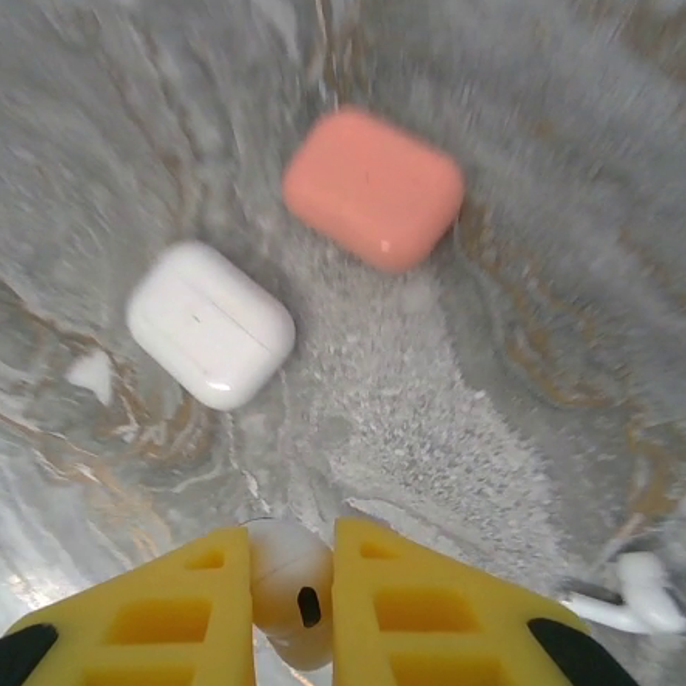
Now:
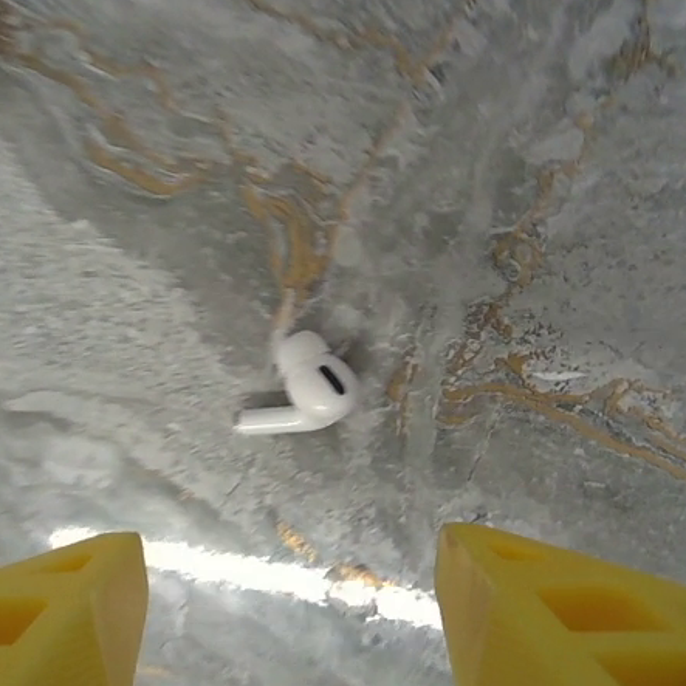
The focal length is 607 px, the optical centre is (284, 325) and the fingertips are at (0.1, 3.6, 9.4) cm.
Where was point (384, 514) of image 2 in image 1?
out of view
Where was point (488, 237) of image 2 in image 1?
out of view
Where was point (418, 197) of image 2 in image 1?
out of view
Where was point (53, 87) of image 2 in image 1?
[499, 291]
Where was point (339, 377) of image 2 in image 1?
[685, 604]
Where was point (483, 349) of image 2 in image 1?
out of view
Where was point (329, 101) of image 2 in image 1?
out of view
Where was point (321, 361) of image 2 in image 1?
[666, 583]
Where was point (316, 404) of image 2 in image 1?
[657, 616]
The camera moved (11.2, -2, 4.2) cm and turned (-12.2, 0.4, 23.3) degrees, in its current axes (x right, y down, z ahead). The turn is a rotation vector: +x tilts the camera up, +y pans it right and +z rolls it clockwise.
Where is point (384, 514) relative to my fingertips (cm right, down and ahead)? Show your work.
In image 1: out of view, so can't triangulate
Depth ≈ 14.8 cm
Right of the camera = (x - centre x) · depth / focal length = (384 - 284) · 14.8 / 607 = 2.4 cm
Down from the camera = (y - centre y) · depth / focal length = (514 - 325) · 14.8 / 607 = 4.6 cm
From the fingertips = (right, down, depth) - fingertips = (2.4, 4.6, 14.8) - (0.1, 3.6, 9.4) = (2.3, 1.0, 5.4) cm
Between the fingers? no
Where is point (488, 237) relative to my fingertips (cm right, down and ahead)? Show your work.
In image 1: out of view, so can't triangulate
Depth ≈ 13.4 cm
Right of the camera = (x - centre x) · depth / focal length = (488 - 284) · 13.4 / 607 = 4.5 cm
Down from the camera = (y - centre y) · depth / focal length = (237 - 325) · 13.4 / 607 = -1.9 cm
From the fingertips = (right, down, depth) - fingertips = (4.5, -1.9, 13.4) - (0.1, 3.6, 9.4) = (4.4, -5.5, 4.0) cm
Between the fingers? no
